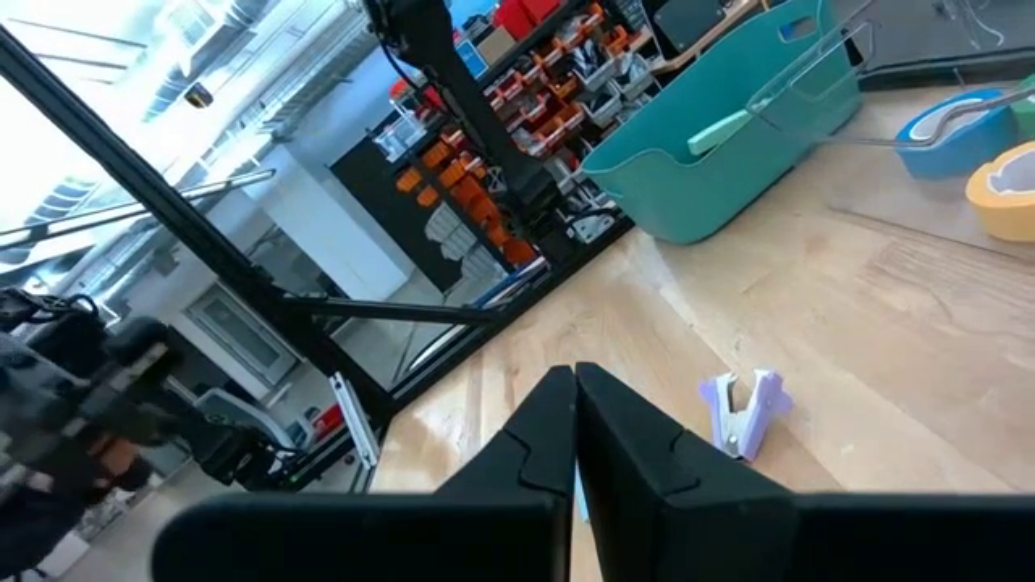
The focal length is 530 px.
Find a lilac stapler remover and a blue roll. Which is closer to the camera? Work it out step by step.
Lilac stapler remover: at (738, 427), depth ≈ 30.2 cm
Blue roll: at (982, 136), depth ≈ 34.2 cm
Depths: 30.2 < 34.2
Answer: lilac stapler remover
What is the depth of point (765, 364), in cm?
34.6
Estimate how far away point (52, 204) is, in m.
3.59
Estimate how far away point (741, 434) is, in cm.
29.7
